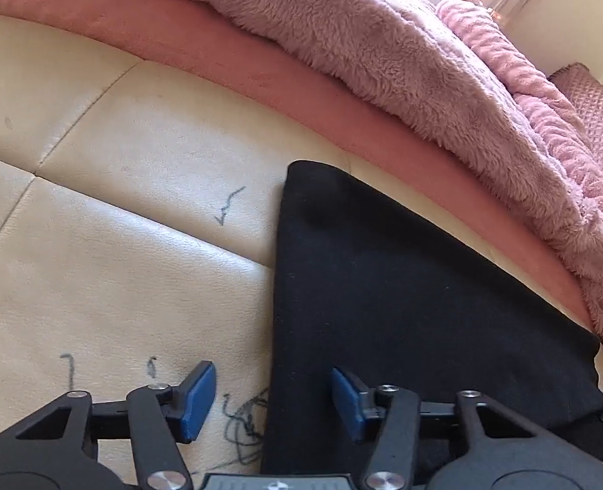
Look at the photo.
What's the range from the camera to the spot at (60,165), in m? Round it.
0.17 m

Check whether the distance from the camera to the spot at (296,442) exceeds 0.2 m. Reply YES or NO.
NO

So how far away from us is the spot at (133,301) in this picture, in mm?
152 mm

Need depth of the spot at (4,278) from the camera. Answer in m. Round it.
0.12 m

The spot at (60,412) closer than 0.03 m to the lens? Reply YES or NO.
NO

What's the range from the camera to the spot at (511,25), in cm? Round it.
166 cm

